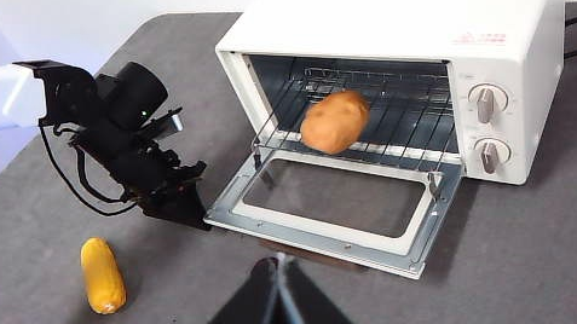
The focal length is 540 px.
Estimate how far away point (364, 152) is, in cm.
71.0
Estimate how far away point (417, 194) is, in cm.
69.1
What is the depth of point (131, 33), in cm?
133.5
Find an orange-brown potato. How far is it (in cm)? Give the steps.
Location: (334, 123)
Edge pixels: (320, 150), (350, 91)
Apparent span = sqrt((350 - 320)^2 + (150 - 91)^2) = 66 px
Physical span: about 7.9 cm
Depth = focal length * physical span / apparent span = 540 * 7.9 / 66 = 64.6 cm
